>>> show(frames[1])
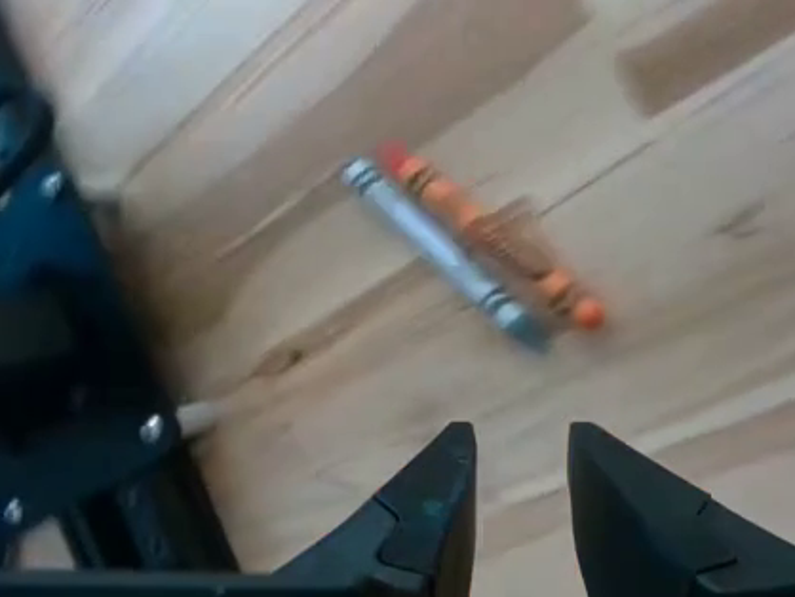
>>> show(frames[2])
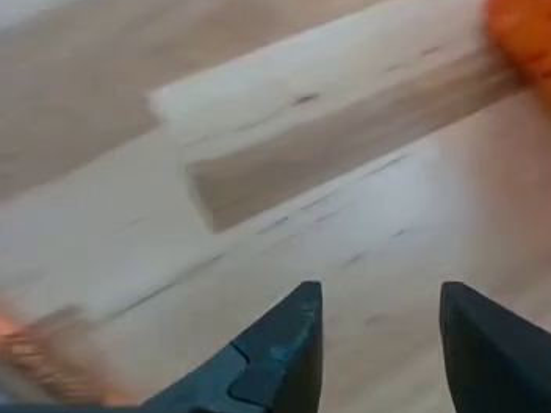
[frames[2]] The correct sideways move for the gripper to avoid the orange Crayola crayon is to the right.
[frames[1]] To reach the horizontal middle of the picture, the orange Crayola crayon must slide left.
